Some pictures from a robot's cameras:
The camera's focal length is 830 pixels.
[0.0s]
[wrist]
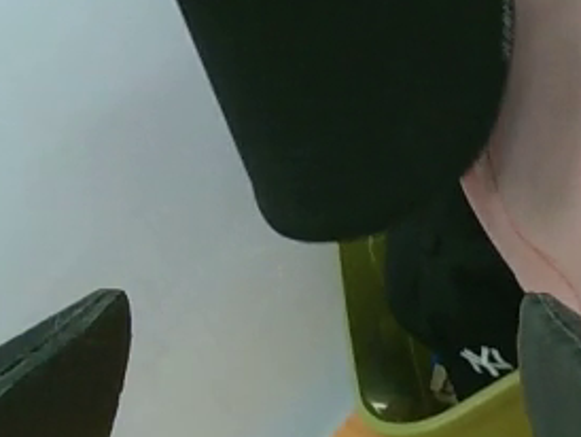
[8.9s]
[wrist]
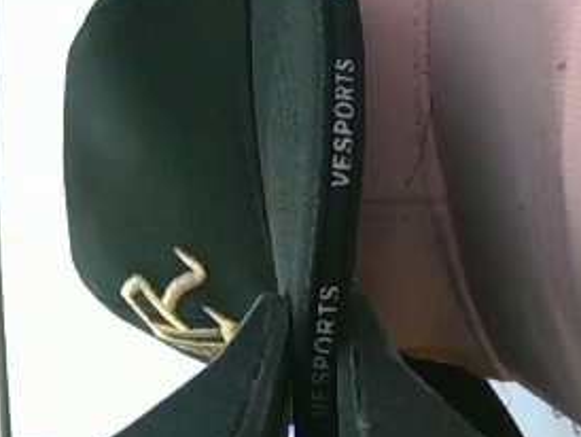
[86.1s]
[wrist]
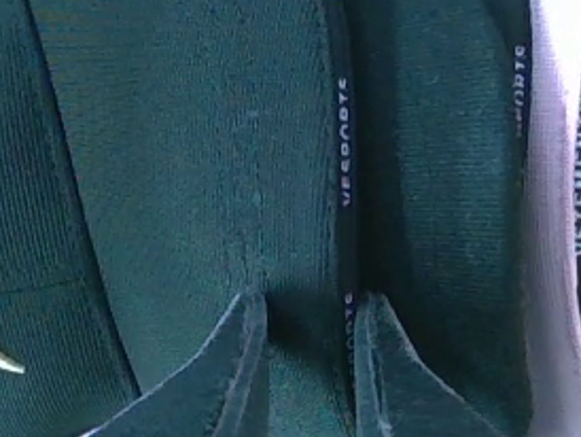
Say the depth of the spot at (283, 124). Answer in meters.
about 0.143 m

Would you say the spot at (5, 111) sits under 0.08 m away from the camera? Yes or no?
no

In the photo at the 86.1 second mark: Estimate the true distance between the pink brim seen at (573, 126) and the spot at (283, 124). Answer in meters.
about 0.049 m

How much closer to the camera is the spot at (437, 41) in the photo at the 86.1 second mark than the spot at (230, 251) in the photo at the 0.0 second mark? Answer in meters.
0.739 m

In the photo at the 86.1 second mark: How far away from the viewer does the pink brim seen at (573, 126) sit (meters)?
about 0.130 m

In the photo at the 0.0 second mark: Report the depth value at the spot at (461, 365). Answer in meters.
about 0.631 m

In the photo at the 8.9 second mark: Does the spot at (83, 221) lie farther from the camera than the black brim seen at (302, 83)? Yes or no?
yes

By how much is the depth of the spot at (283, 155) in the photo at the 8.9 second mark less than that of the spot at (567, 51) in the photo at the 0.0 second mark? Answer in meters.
0.037 m

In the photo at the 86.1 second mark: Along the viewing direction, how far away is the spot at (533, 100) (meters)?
about 0.132 m

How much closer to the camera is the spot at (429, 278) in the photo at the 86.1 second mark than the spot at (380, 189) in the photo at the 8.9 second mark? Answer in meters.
0.045 m

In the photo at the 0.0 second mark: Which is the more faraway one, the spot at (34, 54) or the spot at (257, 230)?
the spot at (257, 230)

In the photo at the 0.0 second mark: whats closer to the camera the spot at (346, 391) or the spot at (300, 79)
the spot at (300, 79)

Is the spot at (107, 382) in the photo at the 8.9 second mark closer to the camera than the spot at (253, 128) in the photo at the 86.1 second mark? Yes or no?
no

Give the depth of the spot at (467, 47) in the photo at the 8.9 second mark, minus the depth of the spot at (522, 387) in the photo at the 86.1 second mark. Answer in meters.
0.030 m

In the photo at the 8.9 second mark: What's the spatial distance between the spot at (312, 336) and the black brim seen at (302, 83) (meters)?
about 0.044 m

